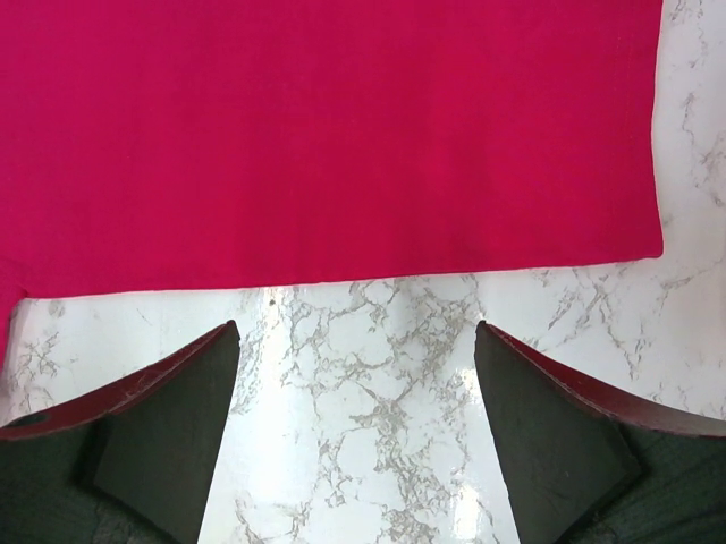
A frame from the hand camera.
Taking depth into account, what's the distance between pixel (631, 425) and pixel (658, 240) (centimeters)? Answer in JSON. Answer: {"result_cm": 22.3}
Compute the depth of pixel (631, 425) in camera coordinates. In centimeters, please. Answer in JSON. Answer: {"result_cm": 6.7}
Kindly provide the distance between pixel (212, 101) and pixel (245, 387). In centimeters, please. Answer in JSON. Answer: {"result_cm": 18.6}
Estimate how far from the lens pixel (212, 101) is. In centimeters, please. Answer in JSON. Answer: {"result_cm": 28.7}
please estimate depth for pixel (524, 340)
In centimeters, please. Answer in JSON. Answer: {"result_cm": 25.8}
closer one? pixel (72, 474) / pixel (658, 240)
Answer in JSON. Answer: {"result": "pixel (72, 474)"}
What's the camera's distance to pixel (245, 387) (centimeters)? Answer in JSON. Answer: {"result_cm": 28.1}
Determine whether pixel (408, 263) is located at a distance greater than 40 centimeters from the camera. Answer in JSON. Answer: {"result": false}
